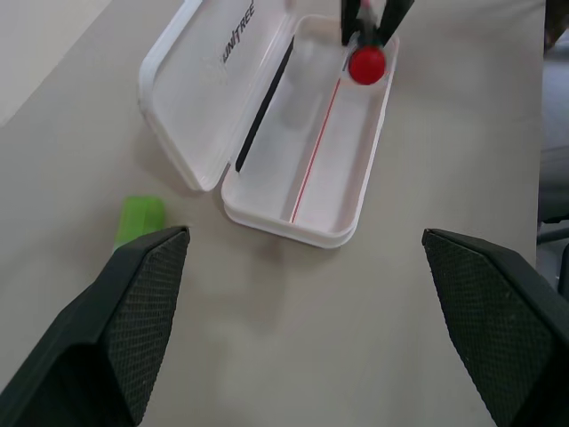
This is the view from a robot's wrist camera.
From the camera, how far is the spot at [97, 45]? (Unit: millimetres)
338mm
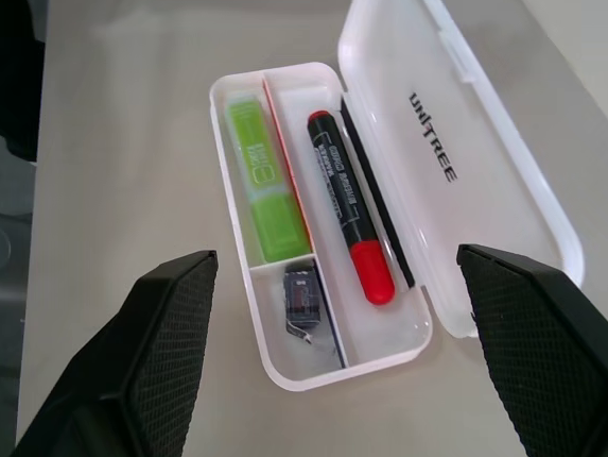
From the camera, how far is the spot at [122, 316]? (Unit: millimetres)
68mm
